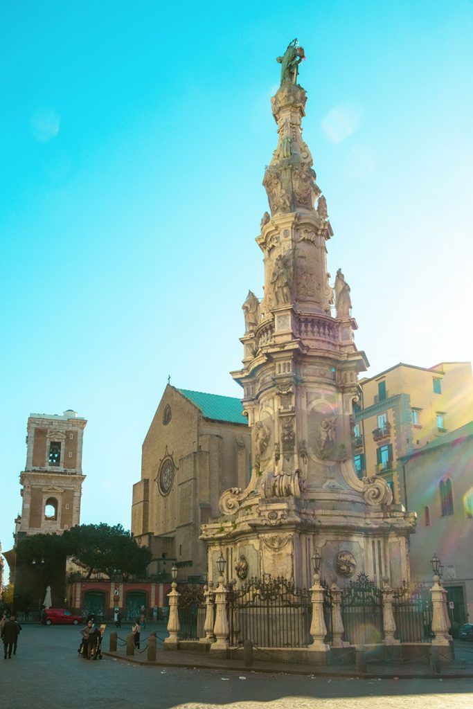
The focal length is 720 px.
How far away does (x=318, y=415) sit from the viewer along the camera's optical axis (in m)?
24.7

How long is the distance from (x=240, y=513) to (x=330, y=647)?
6.42 m

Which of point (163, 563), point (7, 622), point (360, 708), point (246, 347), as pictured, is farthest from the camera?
point (163, 563)

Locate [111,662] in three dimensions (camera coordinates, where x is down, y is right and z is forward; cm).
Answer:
(892, -360, 2089)

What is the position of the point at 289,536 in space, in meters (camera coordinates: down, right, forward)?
(5.43, 1.59, 21.61)

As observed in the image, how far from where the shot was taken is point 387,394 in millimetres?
53656

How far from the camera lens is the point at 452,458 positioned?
139ft

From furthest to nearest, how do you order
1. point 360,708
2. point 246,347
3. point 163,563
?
point 163,563 > point 246,347 > point 360,708

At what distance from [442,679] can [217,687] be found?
5.73m

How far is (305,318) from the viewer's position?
2606cm

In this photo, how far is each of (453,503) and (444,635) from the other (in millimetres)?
22050

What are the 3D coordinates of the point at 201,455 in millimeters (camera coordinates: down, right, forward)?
(9219, -3209, 65688)

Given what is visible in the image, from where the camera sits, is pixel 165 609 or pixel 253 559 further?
pixel 165 609

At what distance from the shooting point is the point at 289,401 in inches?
956

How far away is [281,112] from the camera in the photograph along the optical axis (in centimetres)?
2998

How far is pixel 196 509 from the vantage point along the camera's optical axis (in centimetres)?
6384

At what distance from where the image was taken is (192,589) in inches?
935

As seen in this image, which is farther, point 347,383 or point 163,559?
point 163,559

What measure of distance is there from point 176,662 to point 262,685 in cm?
451

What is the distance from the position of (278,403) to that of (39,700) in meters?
13.4

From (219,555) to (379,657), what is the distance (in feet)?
22.6

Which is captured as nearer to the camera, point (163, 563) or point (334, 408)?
point (334, 408)

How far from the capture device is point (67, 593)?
61.0 metres
